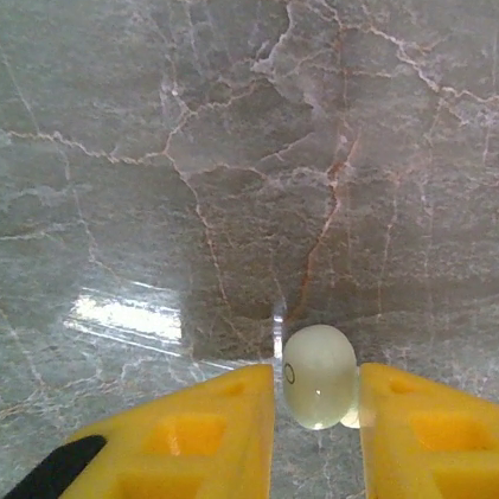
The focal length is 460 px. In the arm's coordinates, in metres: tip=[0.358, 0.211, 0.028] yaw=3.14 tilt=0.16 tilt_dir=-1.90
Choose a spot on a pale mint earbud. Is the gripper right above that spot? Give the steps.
Pale mint earbud: at (319, 376)
Where the gripper would land: (318, 384)
Gap right in the image ≈ 0.000 m
Gap up in the image ≈ 0.003 m
Image right, in the arm's axes = (cos(yaw), sin(yaw)) = (cos(3.14), sin(3.14)) = (-1.000, 0.002)
Image up, in the arm's axes = (-sin(yaw), cos(yaw)) = (-0.002, -1.000)
Move = gap right · image right + gap up · image up = 0.000 · (-1.000, 0.002) + 0.003 · (-0.002, -1.000) = (0.000, -0.003) m
Target = tip + move = (0.358, 0.211) + (0.000, -0.003) = (0.358, 0.208) m
Length of the move = √(0.000² + (-0.003)²) = 0.003 m
Lined up (within 0.02 m)? 0.003 < 0.02, so yes
